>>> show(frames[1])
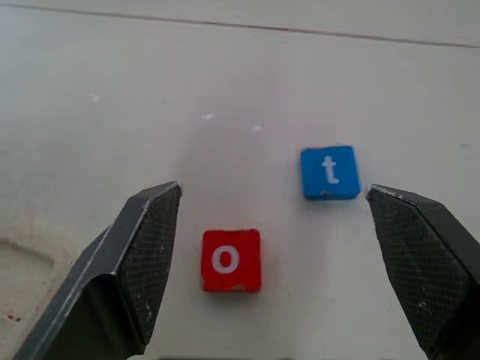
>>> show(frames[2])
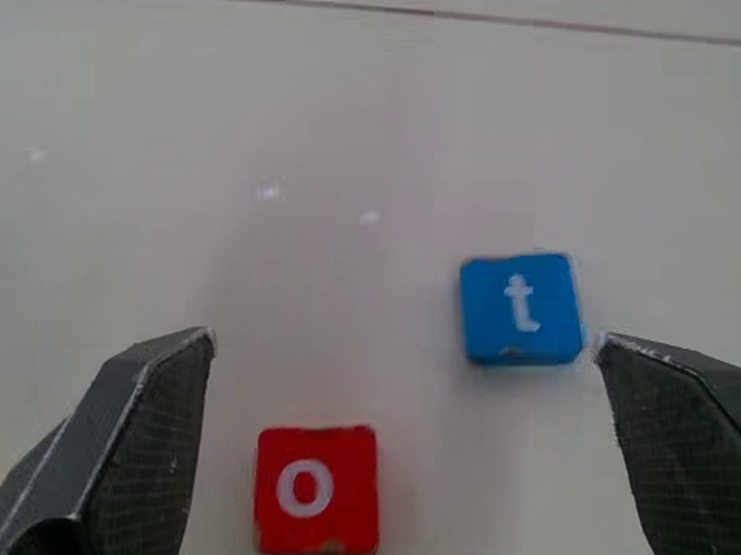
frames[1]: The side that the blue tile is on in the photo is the right.
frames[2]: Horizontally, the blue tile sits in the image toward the right.
